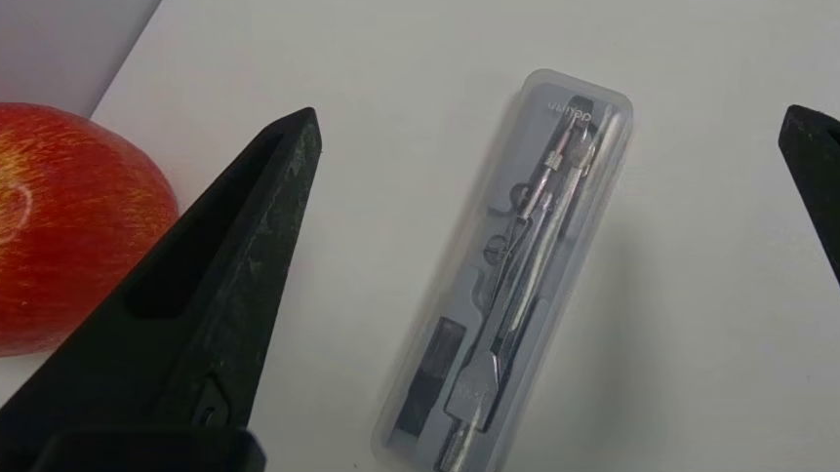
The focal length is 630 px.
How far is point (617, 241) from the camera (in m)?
0.198
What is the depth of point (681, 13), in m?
0.214
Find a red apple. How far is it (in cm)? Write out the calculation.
Location: (26, 203)
Edges: (27, 104), (27, 352)
Span in the image = 352 − 104 = 248 px
Physical span ≈ 7.2 cm
Depth = focal length × physical span / span in the image = 630 × 7.2 / 248 = 18.3 cm
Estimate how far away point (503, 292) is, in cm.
19.0
